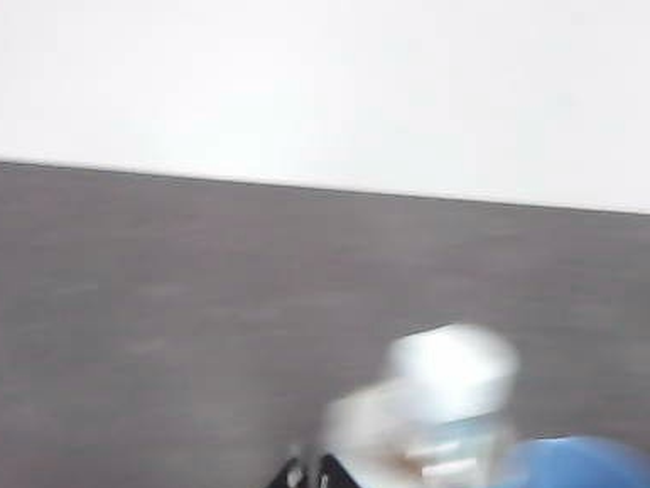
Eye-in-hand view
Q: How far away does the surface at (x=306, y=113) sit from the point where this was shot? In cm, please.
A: approx. 76.5 cm
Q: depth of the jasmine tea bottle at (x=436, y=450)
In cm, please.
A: approx. 26.4 cm
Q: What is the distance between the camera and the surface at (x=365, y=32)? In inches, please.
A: approx. 28.9 in
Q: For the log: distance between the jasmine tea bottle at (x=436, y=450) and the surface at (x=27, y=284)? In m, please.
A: approx. 0.415 m
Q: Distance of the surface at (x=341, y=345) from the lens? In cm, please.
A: approx. 60.4 cm
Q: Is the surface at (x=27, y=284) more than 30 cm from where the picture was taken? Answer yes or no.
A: yes
